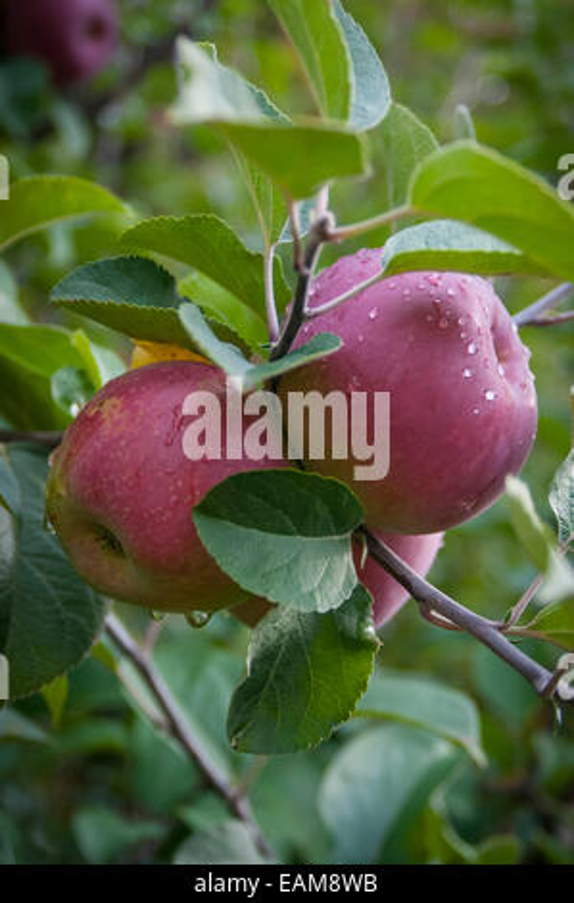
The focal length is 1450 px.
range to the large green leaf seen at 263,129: 31.6 cm
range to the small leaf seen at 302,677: 40.0 cm
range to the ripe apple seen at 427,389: 38.2 cm
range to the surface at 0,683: 42.7 cm
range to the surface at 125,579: 39.7 cm
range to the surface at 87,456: 39.1 cm
